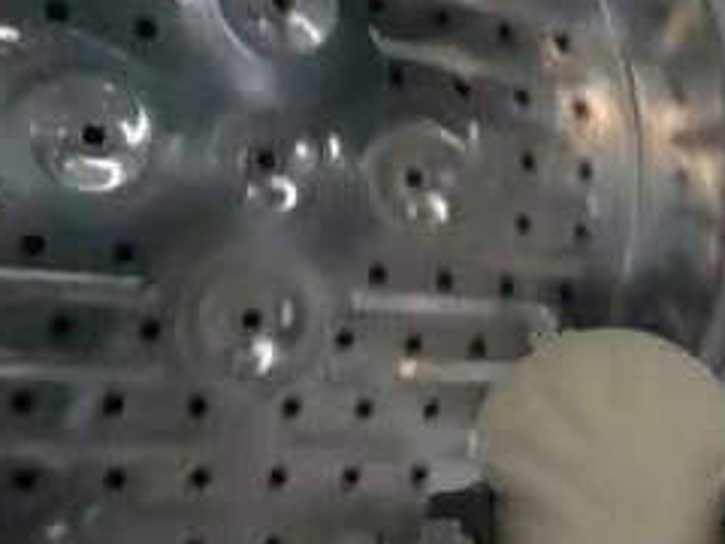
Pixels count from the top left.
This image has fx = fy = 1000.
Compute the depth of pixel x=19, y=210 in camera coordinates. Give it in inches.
12.4
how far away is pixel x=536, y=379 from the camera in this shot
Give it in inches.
9.3
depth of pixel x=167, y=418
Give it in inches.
13.0
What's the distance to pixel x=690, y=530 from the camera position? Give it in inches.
8.6
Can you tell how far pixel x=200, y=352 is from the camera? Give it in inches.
13.0
